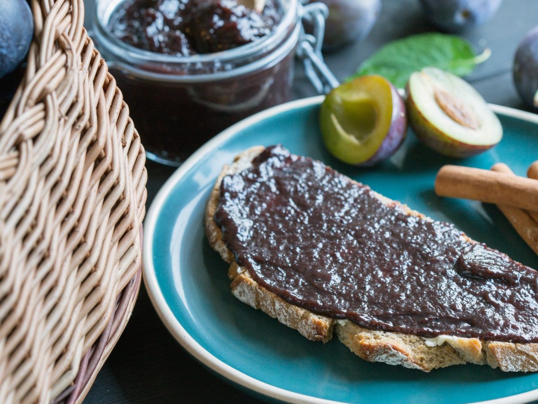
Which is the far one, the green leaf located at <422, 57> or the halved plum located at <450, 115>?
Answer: The green leaf, by depth.
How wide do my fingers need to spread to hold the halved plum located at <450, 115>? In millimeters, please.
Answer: Best guess: 28 millimeters.
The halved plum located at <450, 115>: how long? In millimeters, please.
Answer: It measures roughly 40 millimeters.
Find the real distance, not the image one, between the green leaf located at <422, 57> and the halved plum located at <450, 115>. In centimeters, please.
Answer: approx 6.9 centimeters
